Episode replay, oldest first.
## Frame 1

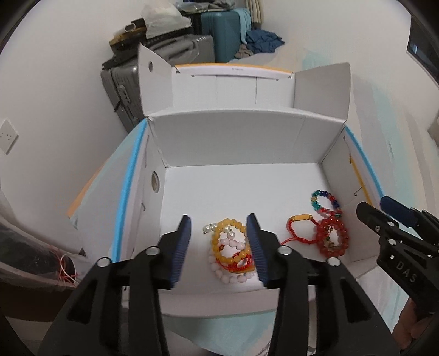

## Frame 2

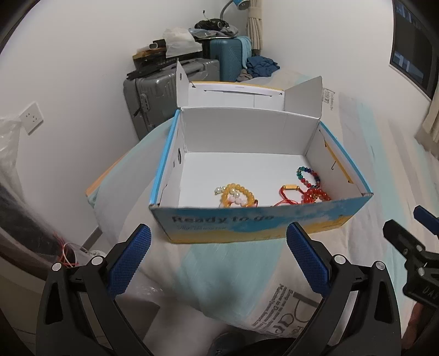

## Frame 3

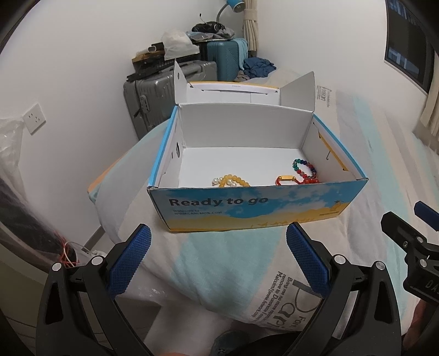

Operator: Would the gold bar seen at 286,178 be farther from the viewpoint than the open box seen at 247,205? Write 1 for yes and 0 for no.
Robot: 1
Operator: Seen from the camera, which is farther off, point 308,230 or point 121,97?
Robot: Point 121,97, I'd say.
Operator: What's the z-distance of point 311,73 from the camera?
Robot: 33.3 centimetres from the camera.
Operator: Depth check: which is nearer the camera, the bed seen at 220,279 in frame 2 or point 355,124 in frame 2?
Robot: Should be the bed seen at 220,279 in frame 2.
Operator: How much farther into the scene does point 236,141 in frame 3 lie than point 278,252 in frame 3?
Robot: 16.7 centimetres more distance.
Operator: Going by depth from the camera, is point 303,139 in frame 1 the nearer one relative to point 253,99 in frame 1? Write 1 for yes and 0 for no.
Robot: 1
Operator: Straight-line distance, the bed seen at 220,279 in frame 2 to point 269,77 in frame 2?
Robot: It comes to 110.6 centimetres.
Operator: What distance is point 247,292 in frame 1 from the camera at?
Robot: Roughly 18.8 centimetres.
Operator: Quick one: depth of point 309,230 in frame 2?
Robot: About 26.2 centimetres from the camera.
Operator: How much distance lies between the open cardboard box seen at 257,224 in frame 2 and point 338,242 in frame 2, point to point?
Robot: 20.5 centimetres or so.
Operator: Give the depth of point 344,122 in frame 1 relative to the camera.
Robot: It's about 22.7 centimetres away.
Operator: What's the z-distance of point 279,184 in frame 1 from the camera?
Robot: 29.5 centimetres.
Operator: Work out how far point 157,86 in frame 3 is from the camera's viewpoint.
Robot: Approximately 53.7 centimetres.
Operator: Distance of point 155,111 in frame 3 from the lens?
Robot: 62.9 centimetres.
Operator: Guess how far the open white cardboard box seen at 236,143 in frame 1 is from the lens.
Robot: 27.1 centimetres or so.
